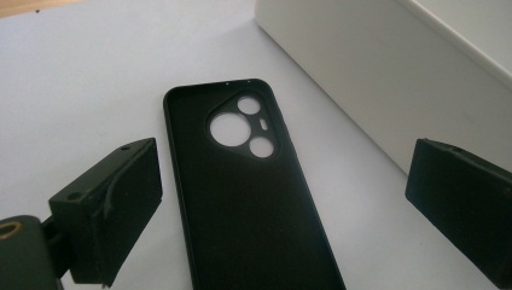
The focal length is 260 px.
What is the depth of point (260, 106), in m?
0.198
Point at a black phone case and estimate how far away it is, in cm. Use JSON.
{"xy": [259, 248], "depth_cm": 14.8}
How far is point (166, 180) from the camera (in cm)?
15.8
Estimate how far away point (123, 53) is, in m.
0.201
